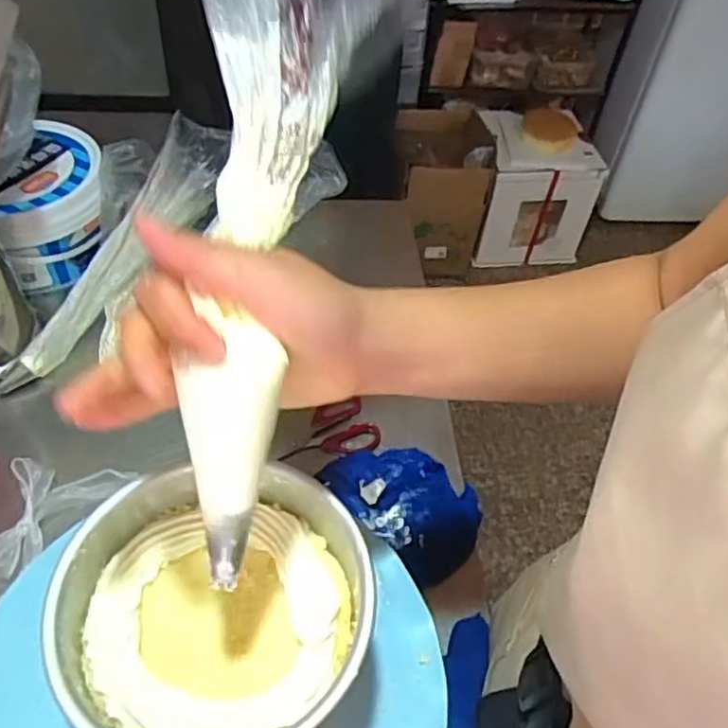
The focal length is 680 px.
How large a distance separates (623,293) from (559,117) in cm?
190.2

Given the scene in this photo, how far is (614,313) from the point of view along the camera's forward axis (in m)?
0.37

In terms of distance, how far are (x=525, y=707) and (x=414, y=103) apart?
6.296 ft

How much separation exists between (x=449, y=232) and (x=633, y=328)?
1.58 meters

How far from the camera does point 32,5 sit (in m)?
0.97

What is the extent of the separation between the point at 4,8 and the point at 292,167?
0.46 m

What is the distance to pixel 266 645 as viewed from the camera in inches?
15.07

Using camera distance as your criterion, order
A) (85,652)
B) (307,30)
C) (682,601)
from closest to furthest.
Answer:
(682,601) → (307,30) → (85,652)

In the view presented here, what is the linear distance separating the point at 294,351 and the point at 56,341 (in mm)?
513

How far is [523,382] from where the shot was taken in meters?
0.37

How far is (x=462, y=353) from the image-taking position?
352 mm

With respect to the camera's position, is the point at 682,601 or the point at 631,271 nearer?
the point at 682,601

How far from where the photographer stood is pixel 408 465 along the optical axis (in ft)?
2.19

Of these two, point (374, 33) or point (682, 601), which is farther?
point (374, 33)

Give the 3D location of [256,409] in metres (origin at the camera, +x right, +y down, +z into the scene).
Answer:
(-0.048, 0.020, 0.299)

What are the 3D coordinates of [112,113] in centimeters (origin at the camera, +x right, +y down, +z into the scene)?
(-32.5, -32.4, 86.2)

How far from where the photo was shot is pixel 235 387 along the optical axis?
0.29 m

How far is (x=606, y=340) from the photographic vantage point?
0.37 meters

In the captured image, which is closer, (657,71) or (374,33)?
(374,33)

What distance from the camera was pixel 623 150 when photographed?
203.8cm

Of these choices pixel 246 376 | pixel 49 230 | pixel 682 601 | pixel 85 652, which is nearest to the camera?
pixel 682 601

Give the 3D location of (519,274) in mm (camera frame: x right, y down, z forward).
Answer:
(482, -280, 2109)

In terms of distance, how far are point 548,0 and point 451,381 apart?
1.93 m
